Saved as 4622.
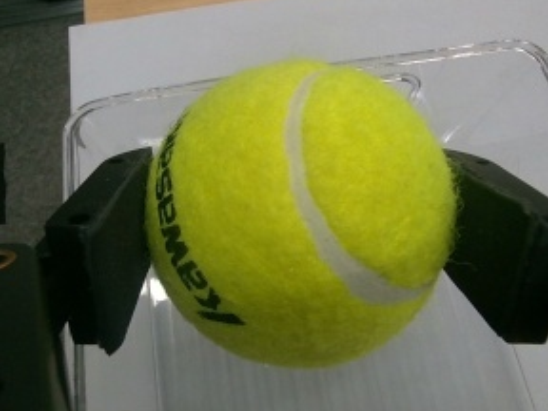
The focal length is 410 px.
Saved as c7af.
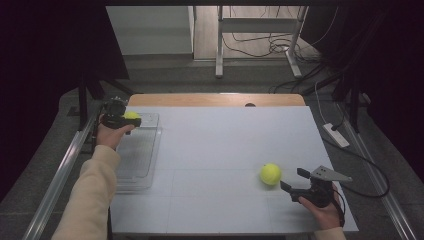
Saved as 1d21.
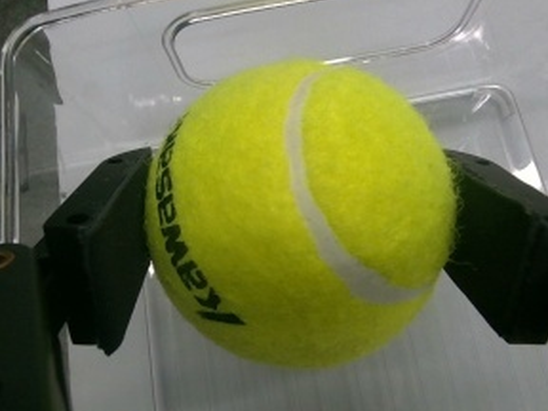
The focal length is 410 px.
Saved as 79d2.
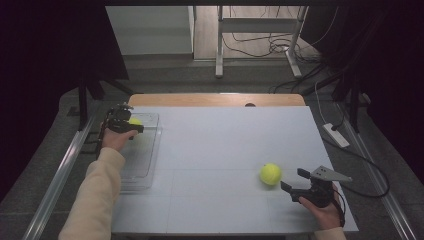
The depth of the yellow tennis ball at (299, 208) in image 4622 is 5.7 cm.
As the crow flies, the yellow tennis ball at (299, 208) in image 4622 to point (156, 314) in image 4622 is 13.7 cm.
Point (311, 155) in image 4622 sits 5.8 cm from the camera.
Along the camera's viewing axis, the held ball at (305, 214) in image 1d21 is 5.7 cm out.
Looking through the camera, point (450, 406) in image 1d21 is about 13.2 cm away.
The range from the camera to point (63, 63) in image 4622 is 103.0 cm.
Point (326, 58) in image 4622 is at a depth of 22.8 cm.
